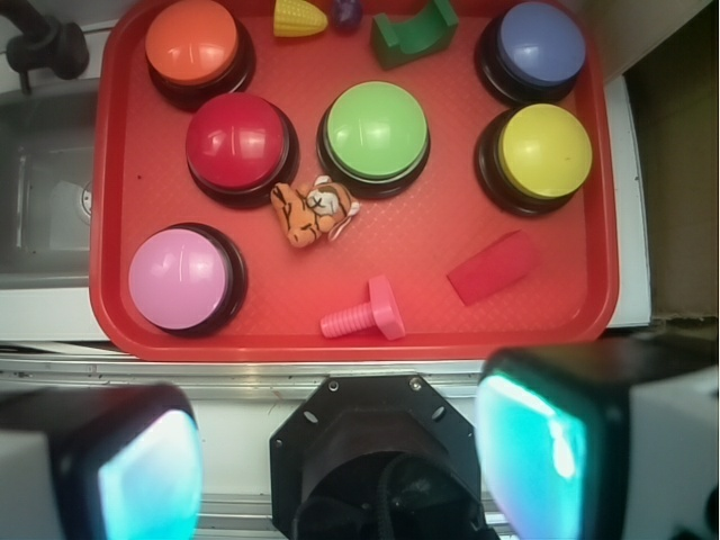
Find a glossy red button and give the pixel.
[236, 141]
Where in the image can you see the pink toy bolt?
[366, 314]
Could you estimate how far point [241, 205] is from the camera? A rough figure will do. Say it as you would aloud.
Eleven inches
